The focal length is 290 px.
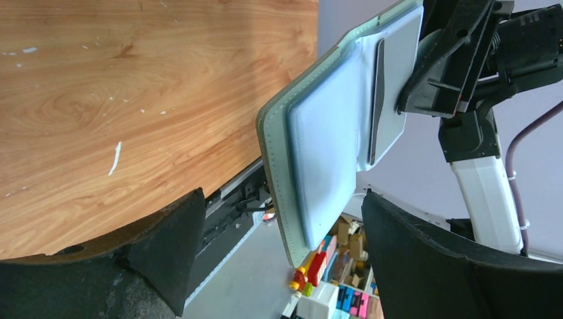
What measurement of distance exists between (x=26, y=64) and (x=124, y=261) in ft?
0.703

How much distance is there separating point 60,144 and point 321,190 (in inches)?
8.63

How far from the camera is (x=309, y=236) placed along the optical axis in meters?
0.148

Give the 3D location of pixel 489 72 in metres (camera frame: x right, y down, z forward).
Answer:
(0.210, -0.093, 0.294)

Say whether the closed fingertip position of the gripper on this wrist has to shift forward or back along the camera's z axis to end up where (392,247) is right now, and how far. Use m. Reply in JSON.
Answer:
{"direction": "back", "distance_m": 0.042}

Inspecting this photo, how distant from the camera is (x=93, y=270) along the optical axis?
0.060 m

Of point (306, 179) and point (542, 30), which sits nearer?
point (306, 179)

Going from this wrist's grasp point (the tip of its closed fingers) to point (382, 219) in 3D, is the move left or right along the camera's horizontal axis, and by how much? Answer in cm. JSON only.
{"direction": "right", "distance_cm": 4.1}

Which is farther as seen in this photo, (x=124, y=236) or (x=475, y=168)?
(x=475, y=168)

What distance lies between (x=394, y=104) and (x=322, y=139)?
89mm

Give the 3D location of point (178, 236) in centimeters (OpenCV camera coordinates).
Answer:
(-4.1, 2.8, 10.8)

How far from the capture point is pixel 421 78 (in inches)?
7.77

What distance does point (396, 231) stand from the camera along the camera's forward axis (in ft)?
0.340

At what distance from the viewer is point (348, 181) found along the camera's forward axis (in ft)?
0.581

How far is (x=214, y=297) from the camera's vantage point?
1.568 ft

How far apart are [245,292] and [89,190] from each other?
0.409 metres

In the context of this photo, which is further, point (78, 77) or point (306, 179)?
point (78, 77)

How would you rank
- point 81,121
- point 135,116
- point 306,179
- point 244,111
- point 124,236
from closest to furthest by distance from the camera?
point 124,236 → point 306,179 → point 81,121 → point 135,116 → point 244,111

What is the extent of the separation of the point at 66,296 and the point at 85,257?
1.0 cm

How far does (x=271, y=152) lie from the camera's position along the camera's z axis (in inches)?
4.24

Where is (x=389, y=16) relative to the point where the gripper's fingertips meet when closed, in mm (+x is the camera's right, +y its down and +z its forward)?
(57, -96, 4)

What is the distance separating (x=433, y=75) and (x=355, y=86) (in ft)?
0.343

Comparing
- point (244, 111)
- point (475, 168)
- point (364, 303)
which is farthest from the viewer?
point (364, 303)

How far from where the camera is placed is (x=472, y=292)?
0.205 feet

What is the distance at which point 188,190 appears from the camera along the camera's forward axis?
0.376 meters

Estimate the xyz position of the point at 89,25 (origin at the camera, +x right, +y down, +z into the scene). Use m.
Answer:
(-0.161, -0.112, 0.232)

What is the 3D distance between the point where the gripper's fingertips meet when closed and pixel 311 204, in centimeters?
1.8
